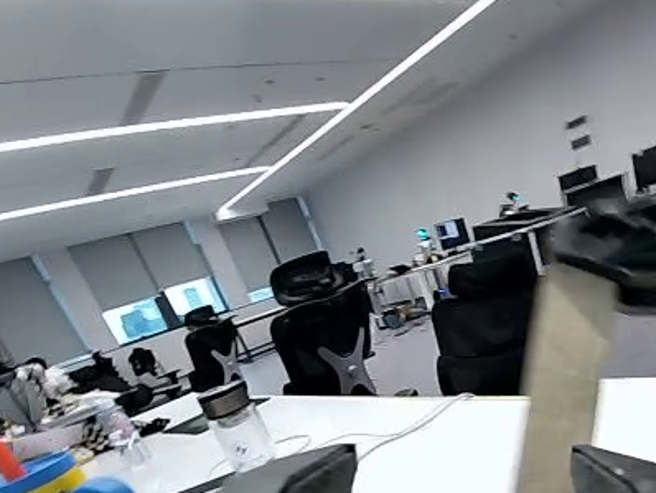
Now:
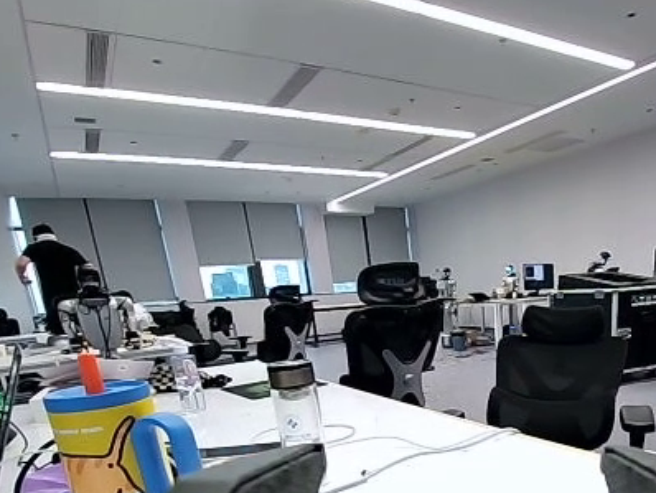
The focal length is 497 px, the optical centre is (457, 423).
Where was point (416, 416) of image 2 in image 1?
[370, 406]
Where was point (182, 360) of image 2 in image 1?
[110, 414]
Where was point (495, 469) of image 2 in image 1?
[458, 437]
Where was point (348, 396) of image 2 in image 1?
[296, 405]
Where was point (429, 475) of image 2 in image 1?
[396, 462]
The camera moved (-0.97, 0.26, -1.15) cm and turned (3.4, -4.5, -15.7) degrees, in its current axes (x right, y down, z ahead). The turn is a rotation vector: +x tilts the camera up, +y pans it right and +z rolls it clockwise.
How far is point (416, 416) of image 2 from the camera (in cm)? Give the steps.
Match in image 1: (370, 406)
Lens distortion: small
Without the rotation = (370, 406) rotated by (-3.4, 4.5, 15.7) degrees = (413, 418)
Parallax in x = 413 - 416 = -3 px, too small to triangulate
Depth by eye ≈ 106.7 cm
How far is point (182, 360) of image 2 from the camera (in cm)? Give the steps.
Match in image 1: (110, 414)
Lens distortion: small
Without the rotation = (110, 414) rotated by (-3.4, 4.5, 15.7) degrees = (177, 359)
Parallax in x = 177 - 182 = -5 px, too small to triangulate
Depth by eye ≈ 124.1 cm
